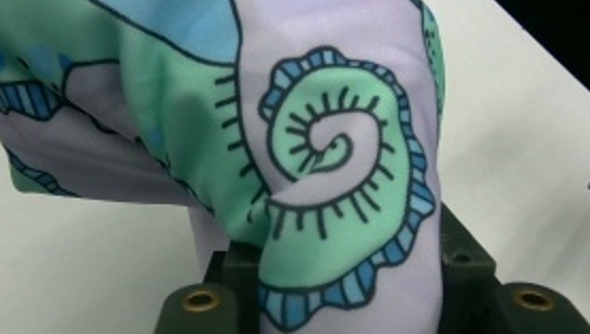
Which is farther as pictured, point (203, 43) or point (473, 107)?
point (473, 107)

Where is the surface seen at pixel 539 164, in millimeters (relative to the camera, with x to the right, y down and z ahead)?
(191, -1, 358)

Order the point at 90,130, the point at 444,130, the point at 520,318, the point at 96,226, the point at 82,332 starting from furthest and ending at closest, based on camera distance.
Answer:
1. the point at 444,130
2. the point at 96,226
3. the point at 82,332
4. the point at 90,130
5. the point at 520,318

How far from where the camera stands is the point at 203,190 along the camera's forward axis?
0.083 metres

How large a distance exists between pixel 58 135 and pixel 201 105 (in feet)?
0.111

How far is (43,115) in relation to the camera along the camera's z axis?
0.291 feet

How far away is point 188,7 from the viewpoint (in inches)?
3.04

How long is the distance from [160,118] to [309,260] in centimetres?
3.6

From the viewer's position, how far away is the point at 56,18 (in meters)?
0.078

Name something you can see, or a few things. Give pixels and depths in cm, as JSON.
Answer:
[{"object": "cloth", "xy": [318, 152], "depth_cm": 7.5}]

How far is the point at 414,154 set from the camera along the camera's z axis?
77mm

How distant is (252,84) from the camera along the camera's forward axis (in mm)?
76

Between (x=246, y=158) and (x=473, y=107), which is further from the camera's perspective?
(x=473, y=107)

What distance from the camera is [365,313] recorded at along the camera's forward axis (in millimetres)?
68

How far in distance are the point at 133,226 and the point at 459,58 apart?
29.1 centimetres

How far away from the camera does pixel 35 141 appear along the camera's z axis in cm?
9.2

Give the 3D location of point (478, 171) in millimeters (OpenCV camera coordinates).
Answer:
(134, 3, 337)

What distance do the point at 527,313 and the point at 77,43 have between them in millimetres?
84
